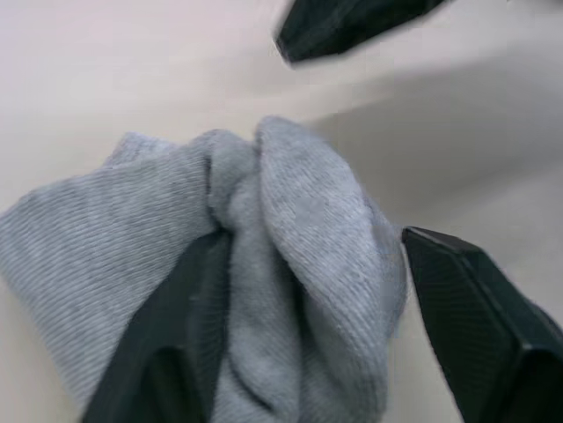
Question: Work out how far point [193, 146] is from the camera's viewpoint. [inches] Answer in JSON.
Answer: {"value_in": 3.7}

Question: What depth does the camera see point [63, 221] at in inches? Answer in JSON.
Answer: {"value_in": 3.2}

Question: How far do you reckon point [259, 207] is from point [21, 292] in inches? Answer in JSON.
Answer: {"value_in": 2.3}

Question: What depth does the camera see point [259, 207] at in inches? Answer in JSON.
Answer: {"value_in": 3.4}

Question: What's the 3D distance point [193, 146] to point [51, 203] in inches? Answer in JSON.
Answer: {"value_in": 1.5}

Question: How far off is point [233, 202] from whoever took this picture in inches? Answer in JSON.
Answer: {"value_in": 3.5}

